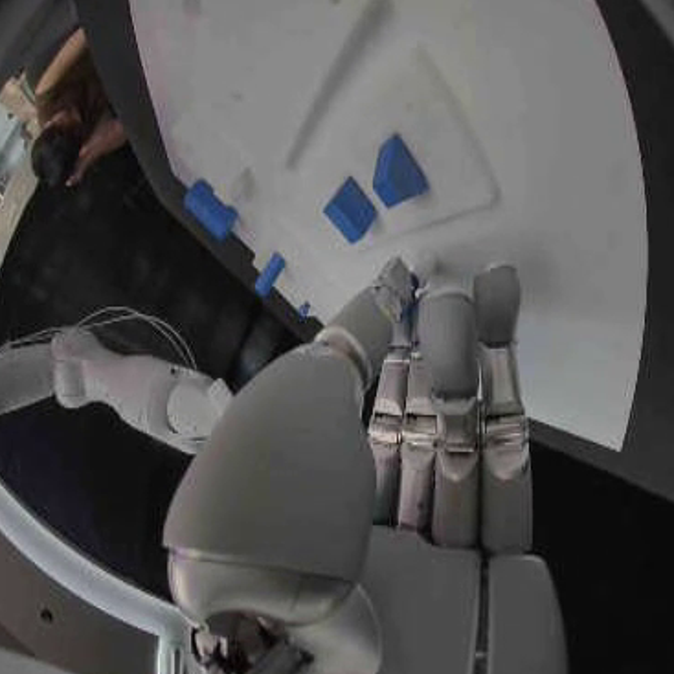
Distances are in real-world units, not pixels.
**Question:** how far the point at (415,208) from the point at (524,338)
Say it as you would aloud.
**Answer:** Nine centimetres.

**Question:** Estimate the distance between the camera and the point at (570,384). Say it as you would aloud.
**Answer:** Eleven centimetres.

**Question:** Locate any pegs with one point. (Use "None" if it's out of view.)
**Answer:** (401,171)

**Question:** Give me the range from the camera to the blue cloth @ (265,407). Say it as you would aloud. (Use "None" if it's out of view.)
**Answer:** None

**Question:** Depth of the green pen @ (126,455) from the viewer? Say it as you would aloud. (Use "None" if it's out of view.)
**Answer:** None

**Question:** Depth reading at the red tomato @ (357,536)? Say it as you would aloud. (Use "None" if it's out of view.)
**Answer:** None

